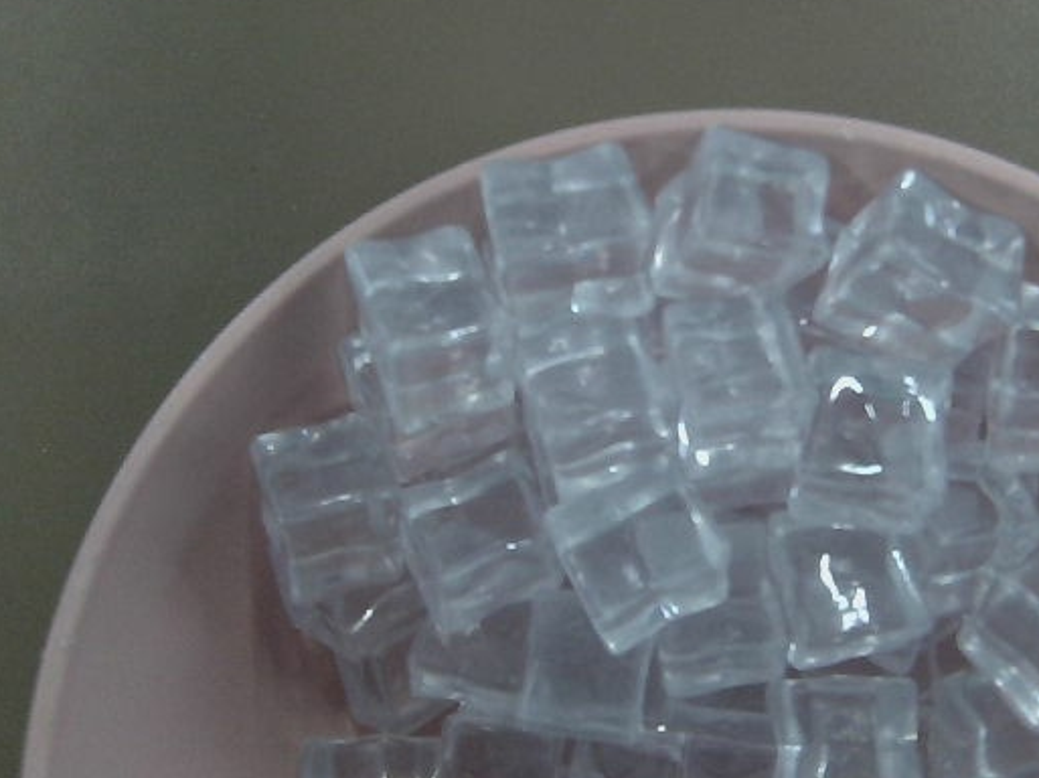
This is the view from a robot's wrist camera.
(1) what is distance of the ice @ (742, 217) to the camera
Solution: Roughly 14.8 centimeters.
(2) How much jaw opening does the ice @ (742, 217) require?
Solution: About 2.6 centimeters.
